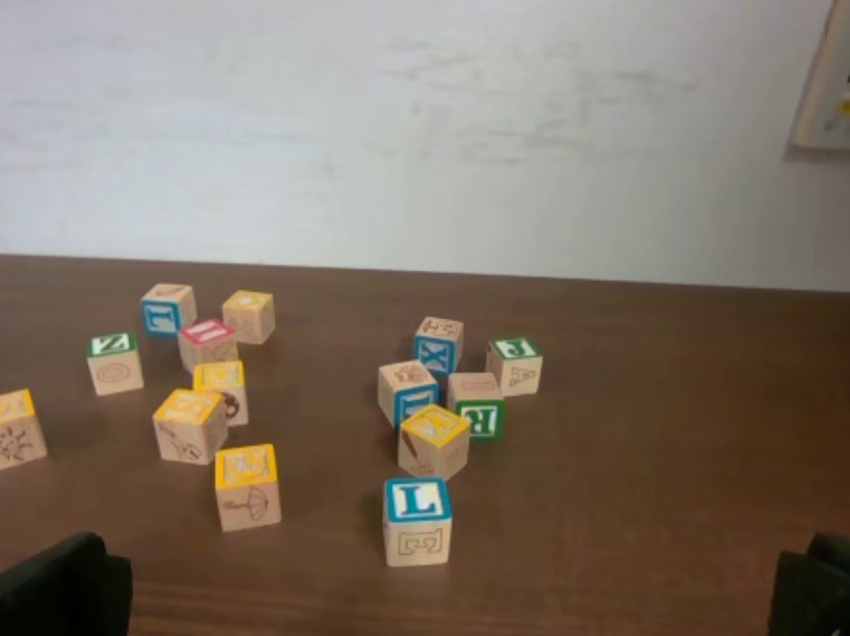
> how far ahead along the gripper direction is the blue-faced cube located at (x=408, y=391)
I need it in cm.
28.0
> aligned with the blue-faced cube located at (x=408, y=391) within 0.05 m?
Nope
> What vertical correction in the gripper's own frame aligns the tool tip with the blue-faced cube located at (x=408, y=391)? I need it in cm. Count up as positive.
-12.3
